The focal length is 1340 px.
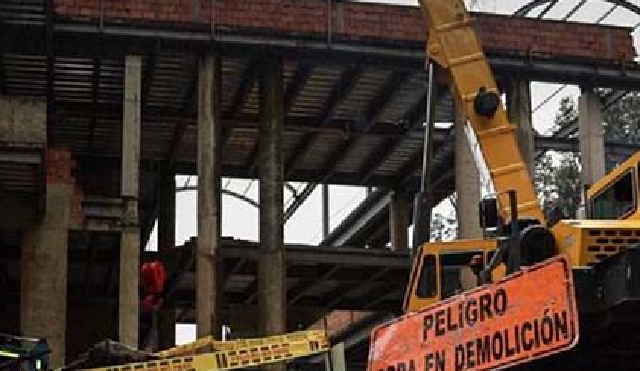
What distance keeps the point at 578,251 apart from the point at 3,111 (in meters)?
9.74

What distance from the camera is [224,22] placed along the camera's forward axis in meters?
23.5

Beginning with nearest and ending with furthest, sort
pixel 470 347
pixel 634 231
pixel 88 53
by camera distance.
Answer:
pixel 470 347
pixel 634 231
pixel 88 53

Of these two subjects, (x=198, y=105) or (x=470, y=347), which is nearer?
(x=470, y=347)

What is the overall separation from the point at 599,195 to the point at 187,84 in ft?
38.4

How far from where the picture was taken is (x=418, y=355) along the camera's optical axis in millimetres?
8647

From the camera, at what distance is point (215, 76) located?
23.5 m

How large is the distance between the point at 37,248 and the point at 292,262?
20.3ft

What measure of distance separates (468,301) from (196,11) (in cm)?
1599

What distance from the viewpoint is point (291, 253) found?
2619 centimetres

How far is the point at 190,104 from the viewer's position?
2676 cm

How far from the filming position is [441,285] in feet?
53.5

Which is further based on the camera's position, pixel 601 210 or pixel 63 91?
pixel 63 91

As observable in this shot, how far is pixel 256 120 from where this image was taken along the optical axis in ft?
90.1

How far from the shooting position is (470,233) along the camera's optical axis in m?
23.6

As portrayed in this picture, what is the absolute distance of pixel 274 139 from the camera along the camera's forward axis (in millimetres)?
24195

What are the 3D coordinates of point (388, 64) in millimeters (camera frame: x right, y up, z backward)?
(1226, 2169, -23980)

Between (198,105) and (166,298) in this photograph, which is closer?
(198,105)

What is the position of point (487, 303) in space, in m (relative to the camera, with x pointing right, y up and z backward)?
(1.01, -0.71, -8.13)

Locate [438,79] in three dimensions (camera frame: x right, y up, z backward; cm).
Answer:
(163, 146, -1847)

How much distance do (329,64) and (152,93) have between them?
3.93 metres

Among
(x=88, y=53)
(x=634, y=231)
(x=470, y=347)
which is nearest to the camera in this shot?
(x=470, y=347)

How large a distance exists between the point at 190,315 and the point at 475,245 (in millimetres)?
19234
